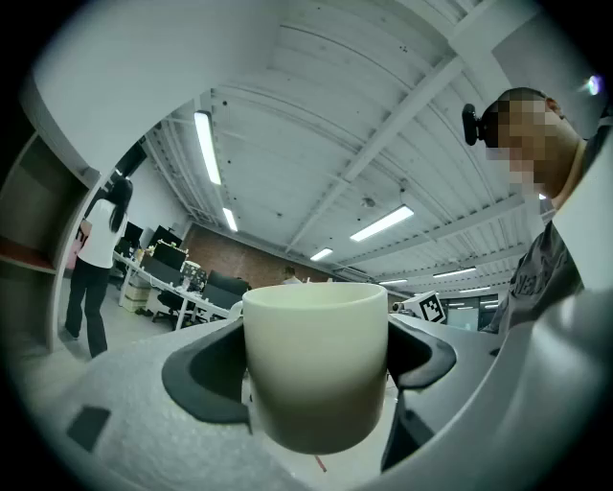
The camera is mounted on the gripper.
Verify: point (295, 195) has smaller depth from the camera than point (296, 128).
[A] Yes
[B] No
[B]
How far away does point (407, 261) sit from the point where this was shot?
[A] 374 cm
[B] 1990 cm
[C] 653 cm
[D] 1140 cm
[A]
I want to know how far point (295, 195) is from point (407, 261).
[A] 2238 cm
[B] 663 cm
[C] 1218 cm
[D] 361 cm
[D]
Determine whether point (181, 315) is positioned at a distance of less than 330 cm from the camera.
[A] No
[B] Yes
[B]
